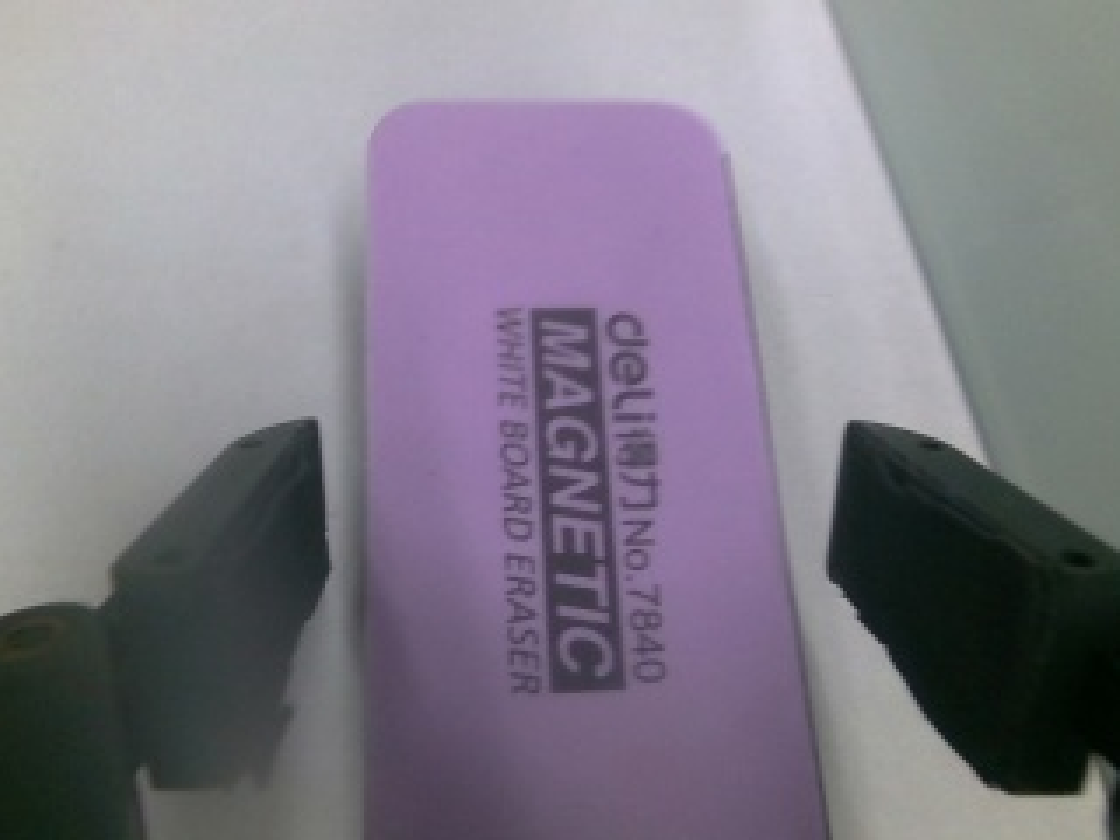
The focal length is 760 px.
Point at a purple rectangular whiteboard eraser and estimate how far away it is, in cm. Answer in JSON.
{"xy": [589, 708], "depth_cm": 8.3}
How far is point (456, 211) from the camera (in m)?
0.101
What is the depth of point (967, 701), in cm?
7.0
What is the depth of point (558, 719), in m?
0.083
